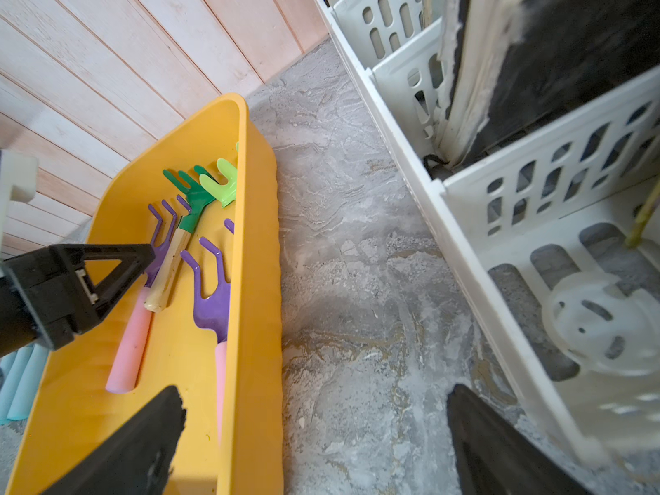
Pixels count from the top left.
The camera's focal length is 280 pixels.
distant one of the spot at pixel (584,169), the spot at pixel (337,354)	the spot at pixel (337,354)
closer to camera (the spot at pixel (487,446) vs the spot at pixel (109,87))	the spot at pixel (487,446)
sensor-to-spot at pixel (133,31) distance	13.5 inches
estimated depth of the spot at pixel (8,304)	7.0 inches
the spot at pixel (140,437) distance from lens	2.9 inches
